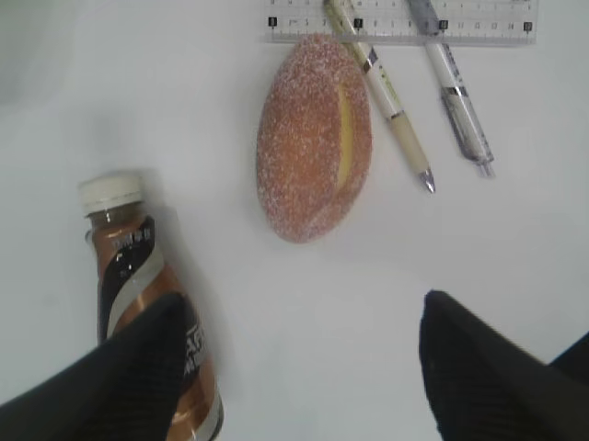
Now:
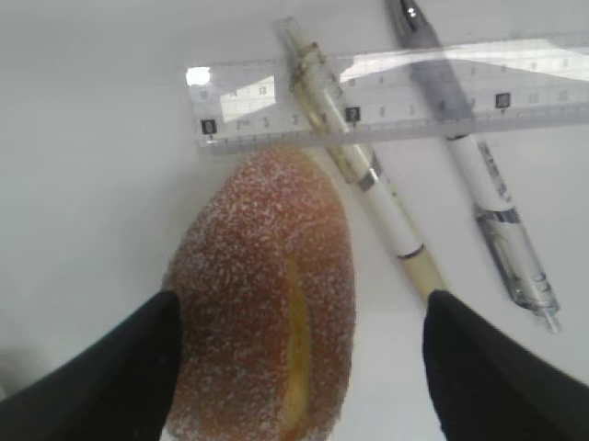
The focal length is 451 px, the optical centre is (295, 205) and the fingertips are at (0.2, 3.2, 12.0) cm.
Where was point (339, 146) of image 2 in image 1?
[350, 42]
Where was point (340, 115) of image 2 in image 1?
[351, 23]
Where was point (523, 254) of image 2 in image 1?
[470, 118]
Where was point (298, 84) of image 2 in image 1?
[328, 1]
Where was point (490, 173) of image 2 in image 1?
[449, 61]
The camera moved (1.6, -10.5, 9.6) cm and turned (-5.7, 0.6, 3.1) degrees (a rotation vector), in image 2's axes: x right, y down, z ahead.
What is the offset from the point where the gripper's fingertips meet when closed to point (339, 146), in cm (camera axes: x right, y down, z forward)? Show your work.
Match in image 1: (350, 42)
Lens distortion: small
Corrected for the turn = (350, 42) rotated by (5.7, -0.6, -3.1) degrees = (337, -13)
Parallax in y = -13 - 146 = -159 px
Pixels from centre = -13 - 205 = -218 px
Depth = (focal length × move down - pixels from centre × move ahead) / parallax = (451 × (-10.5) - (-218) × 9.6) / (-159) = (-4735.5 - (-2092.8)) / (-159) = -2642.7 / (-159) = 16.6 cm
Right of the camera = (x - centre x) × depth / focal length = (339 - 295) × 16.6 / 451 = 1.6 cm
Down from the camera = (y - centre y) × depth / focal length = (146 - 205) × 16.6 / 451 = -2.2 cm
From the fingertips = (right, down, depth) - fingertips = (1.6, -2.2, 16.6) - (0.2, 3.2, 12.0) = (1.4, -5.4, 4.6) cm
Between the fingers? no
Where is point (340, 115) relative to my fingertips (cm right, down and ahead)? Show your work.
Match in image 1: (351, 23)
Lens distortion: small
Corrected for the turn = (351, 23) rotated by (5.7, -0.6, -3.1) degrees = (337, -34)
Parallax in y = -34 - 115 = -149 px
Pixels from centre = -34 - 205 = -239 px
Depth = (focal length × move down - pixels from centre × move ahead) / parallax = (451 × (-10.5) - (-239) × 9.6) / (-149) = (-4735.5 - (-2294.4)) / (-149) = -2441.1 / (-149) = 16.4 cm
Right of the camera = (x - centre x) × depth / focal length = (340 - 295) × 16.4 / 451 = 1.6 cm
Down from the camera = (y - centre y) × depth / focal length = (115 - 205) × 16.4 / 451 = -3.3 cm
From the fingertips = (right, down, depth) - fingertips = (1.6, -3.3, 16.4) - (0.2, 3.2, 12.0) = (1.4, -6.5, 4.4) cm
Between the fingers? no
